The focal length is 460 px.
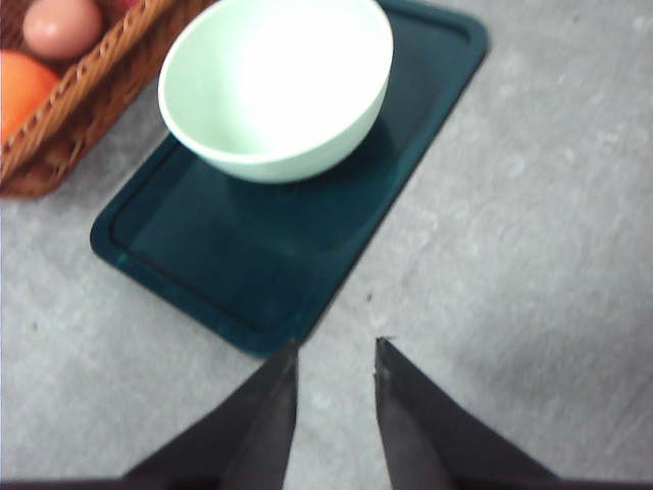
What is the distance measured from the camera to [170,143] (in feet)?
1.05

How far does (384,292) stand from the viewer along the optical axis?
25.6 centimetres

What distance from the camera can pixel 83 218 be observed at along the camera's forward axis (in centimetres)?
31.1

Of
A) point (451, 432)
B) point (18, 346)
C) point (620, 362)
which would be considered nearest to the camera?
point (451, 432)

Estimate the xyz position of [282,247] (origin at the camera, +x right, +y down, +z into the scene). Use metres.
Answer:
(-0.032, 0.002, 0.273)

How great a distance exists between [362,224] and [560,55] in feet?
0.57

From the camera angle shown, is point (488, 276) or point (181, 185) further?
point (181, 185)

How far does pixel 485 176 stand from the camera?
0.28 m

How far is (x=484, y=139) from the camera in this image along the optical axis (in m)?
0.29

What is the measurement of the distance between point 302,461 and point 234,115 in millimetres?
210

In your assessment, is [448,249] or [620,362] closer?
[620,362]

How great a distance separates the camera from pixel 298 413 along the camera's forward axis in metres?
0.24

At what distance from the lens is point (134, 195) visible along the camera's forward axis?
1.005 feet

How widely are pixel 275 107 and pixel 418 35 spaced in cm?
11.5

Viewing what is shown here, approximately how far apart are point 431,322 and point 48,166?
26.3cm

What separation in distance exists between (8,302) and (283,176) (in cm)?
19.8

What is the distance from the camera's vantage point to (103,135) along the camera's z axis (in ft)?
1.11

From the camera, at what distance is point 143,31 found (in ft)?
0.98

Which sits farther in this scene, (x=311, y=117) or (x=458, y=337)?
(x=311, y=117)

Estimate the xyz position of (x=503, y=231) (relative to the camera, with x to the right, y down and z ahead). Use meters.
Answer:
(0.094, -0.007, 0.259)

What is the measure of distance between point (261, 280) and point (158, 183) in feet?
0.35

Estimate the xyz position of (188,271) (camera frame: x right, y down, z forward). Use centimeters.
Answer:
(-8.8, 1.6, 27.7)

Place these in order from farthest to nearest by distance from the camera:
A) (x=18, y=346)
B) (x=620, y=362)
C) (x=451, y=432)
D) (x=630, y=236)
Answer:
(x=18, y=346) → (x=630, y=236) → (x=620, y=362) → (x=451, y=432)
